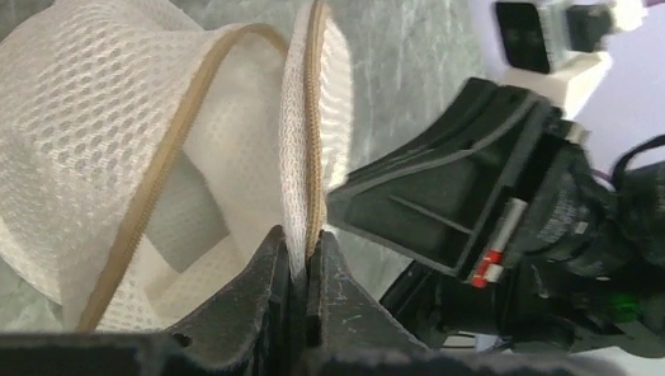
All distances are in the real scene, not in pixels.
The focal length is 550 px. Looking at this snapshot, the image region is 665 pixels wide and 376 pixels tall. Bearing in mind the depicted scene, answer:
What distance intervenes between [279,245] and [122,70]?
97mm

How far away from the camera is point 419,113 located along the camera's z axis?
506 mm

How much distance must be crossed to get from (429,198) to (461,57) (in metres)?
0.349

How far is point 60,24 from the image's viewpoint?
0.639ft

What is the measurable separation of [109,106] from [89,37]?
31 mm

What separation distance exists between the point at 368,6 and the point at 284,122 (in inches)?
13.92

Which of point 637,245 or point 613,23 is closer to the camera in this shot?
point 613,23

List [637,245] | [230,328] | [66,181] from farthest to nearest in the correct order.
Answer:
[637,245] > [66,181] > [230,328]

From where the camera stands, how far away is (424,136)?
0.289 m

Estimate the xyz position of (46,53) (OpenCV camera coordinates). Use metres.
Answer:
(-0.100, -0.047, 0.189)

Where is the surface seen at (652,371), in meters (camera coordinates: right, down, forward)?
(0.237, 0.135, 0.406)

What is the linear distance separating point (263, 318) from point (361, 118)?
357 millimetres

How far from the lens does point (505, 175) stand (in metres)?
0.267

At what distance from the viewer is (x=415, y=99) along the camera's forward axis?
1.645ft

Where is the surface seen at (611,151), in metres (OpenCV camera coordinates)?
(0.331, -0.043, 0.647)

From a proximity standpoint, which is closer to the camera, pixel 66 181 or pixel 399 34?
pixel 66 181

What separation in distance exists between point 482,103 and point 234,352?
0.242 metres

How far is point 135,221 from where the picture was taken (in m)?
0.170

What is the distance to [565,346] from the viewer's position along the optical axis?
15.73 inches

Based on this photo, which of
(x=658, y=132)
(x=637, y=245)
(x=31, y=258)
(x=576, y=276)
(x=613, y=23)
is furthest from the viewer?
(x=658, y=132)

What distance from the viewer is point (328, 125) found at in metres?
0.134

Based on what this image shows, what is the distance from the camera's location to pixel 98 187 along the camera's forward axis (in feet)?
0.568

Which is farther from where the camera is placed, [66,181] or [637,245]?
[637,245]
